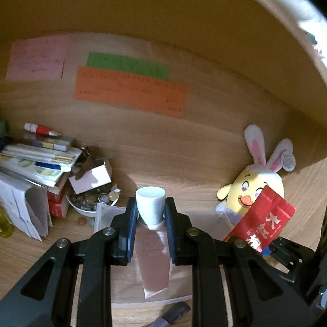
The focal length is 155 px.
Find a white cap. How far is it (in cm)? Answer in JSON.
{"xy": [151, 207], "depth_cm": 10.3}
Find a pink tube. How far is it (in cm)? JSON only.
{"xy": [153, 255], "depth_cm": 10.9}
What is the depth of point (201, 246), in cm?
6.5
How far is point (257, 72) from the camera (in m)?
0.184
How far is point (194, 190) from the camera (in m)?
0.404
